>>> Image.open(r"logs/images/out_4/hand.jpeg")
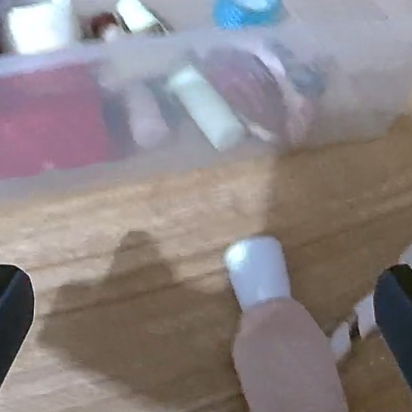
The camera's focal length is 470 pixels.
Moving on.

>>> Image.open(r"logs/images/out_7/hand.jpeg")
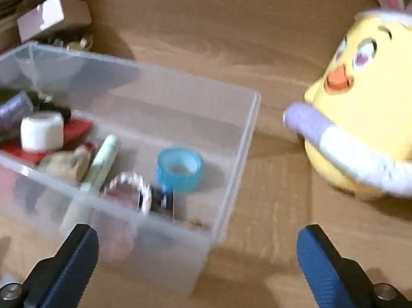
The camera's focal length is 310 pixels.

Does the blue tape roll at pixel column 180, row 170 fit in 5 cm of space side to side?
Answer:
yes
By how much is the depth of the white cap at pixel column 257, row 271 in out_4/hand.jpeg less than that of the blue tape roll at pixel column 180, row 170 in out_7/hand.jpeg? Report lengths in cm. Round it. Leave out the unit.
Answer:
11
